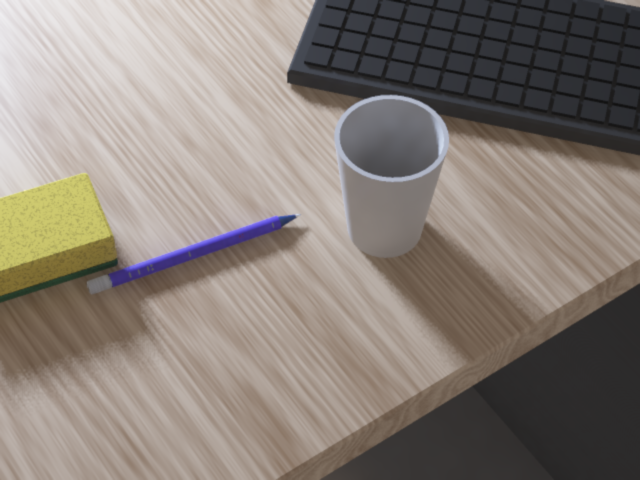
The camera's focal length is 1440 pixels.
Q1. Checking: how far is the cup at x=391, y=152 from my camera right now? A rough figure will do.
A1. 898 mm

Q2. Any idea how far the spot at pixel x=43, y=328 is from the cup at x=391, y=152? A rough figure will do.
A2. 239 mm

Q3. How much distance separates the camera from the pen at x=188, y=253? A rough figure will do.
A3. 894 mm

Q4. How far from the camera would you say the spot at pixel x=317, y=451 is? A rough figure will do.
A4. 821 mm

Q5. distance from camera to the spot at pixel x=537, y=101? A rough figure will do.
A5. 963 mm

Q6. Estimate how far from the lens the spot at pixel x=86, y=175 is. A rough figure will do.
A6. 905 mm

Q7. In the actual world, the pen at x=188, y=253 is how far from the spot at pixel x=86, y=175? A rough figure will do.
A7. 82 mm

